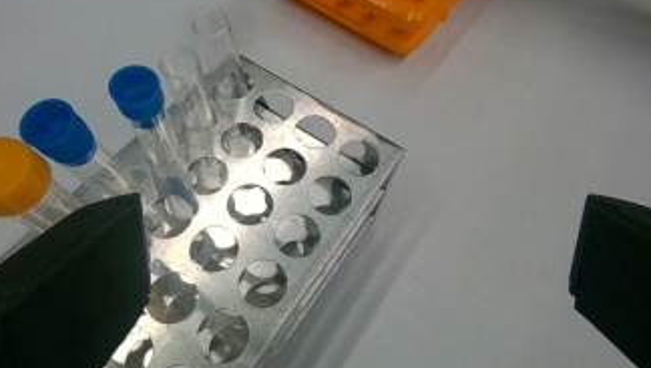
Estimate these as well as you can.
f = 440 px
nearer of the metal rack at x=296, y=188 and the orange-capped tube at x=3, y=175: orange-capped tube
